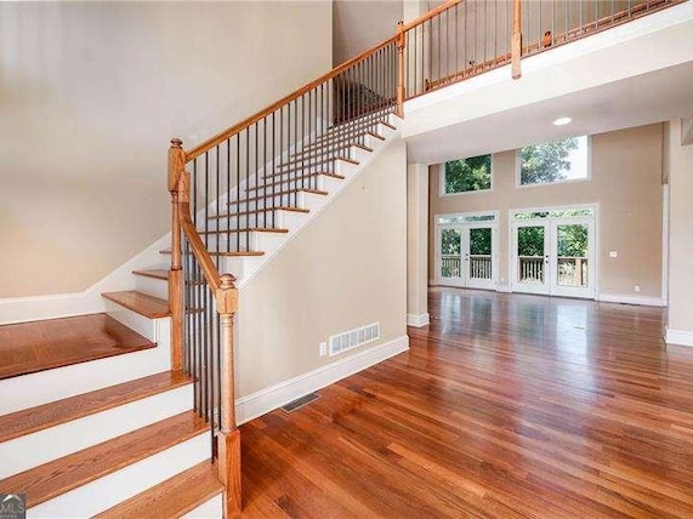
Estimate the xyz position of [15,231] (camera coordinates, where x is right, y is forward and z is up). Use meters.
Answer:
(-2.70, 2.61, 0.23)

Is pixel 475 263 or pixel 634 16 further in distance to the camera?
pixel 475 263

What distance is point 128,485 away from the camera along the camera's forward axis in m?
1.41

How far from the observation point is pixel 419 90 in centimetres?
523

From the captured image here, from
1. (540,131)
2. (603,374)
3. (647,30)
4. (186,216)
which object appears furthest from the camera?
(540,131)

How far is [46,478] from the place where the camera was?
4.22 feet

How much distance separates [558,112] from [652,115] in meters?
1.09

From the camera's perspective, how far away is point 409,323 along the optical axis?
531 cm

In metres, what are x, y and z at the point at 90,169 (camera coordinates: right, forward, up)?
(-2.33, 2.92, 0.82)

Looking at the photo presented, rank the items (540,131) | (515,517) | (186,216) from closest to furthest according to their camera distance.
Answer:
(515,517)
(186,216)
(540,131)

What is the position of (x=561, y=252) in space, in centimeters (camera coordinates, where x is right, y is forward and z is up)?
(527, 821, 16)

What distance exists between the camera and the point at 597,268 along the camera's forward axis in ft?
25.2

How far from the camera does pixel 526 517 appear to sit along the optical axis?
160cm

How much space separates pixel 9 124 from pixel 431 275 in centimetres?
976

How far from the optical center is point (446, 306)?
23.1 ft

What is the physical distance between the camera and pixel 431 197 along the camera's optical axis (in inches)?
413

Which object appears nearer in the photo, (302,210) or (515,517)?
(515,517)

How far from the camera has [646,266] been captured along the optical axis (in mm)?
7126

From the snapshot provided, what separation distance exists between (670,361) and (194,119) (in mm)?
5824

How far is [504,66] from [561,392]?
310cm

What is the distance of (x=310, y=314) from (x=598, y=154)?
26.9 feet

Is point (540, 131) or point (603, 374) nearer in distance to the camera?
point (603, 374)

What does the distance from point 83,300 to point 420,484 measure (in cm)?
310
